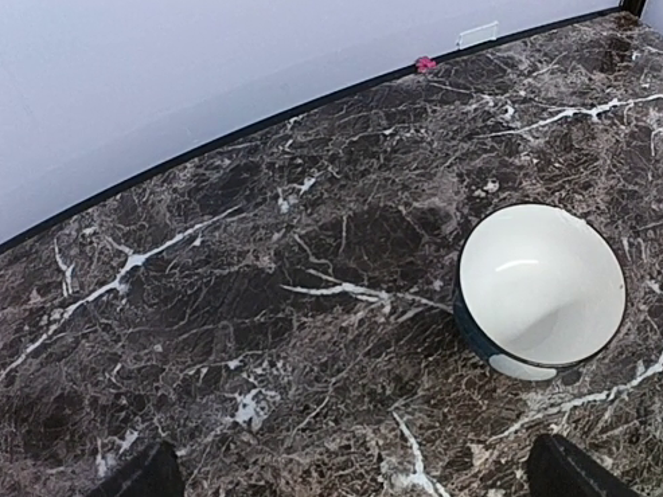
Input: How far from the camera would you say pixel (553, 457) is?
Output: about 0.082 m
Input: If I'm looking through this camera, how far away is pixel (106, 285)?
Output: about 0.355 m
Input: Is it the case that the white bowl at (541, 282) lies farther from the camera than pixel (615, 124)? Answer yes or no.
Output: no
